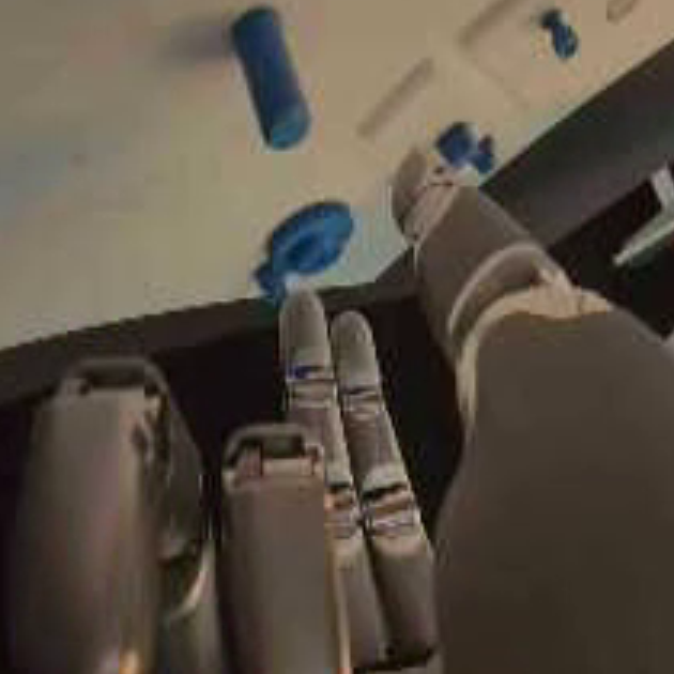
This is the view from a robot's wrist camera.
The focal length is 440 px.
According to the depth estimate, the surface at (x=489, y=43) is 19 centimeters from the camera.
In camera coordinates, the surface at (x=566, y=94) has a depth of 27 centimeters.
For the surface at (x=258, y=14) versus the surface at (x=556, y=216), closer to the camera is the surface at (x=258, y=14).
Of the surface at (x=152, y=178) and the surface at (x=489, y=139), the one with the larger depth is the surface at (x=489, y=139).
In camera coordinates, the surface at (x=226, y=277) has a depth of 31 centimeters.
